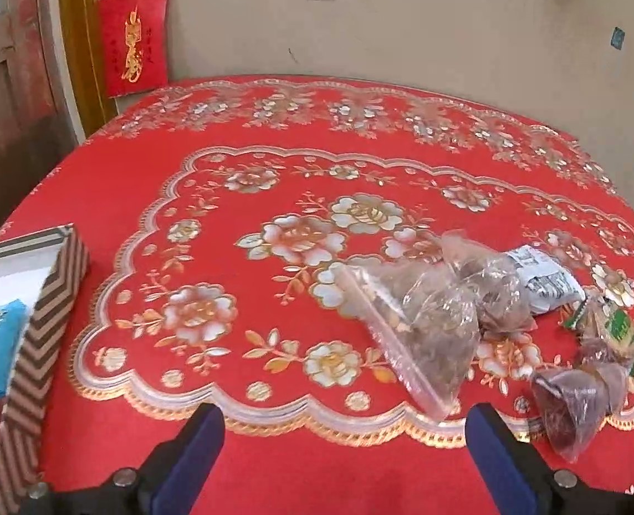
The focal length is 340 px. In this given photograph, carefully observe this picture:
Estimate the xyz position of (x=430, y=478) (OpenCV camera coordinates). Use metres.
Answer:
(0.054, 0.106, 0.133)

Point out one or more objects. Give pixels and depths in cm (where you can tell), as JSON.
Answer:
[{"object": "dark purple bag", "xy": [571, 409], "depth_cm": 12.5}, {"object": "white packet", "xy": [548, 279], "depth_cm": 20.2}, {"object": "striped box", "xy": [44, 331]}, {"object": "clear zip bag", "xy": [421, 331]}, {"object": "green-labelled cake packet", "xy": [615, 329], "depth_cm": 17.2}, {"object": "red flowered tablecloth", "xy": [349, 487], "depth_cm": 13.1}]

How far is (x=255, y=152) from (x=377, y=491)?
0.317m

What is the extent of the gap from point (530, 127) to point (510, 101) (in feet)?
0.255

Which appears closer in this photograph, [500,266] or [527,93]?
[500,266]

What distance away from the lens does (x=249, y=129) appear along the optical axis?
0.384 metres

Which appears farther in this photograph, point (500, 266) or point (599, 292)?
point (599, 292)

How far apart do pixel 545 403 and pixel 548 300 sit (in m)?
0.078

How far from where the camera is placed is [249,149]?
34.6 centimetres

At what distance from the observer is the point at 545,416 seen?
5.63 inches

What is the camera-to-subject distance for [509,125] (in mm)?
487

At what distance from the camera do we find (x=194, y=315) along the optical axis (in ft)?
0.646

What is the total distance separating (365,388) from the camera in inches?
6.62

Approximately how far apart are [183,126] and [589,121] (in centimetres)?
75.2

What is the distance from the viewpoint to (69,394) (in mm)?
153

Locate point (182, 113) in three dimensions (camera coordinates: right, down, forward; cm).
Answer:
(-19.6, -21.5, 43.8)

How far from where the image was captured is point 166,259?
231 mm

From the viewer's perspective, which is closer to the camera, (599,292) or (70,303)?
(70,303)
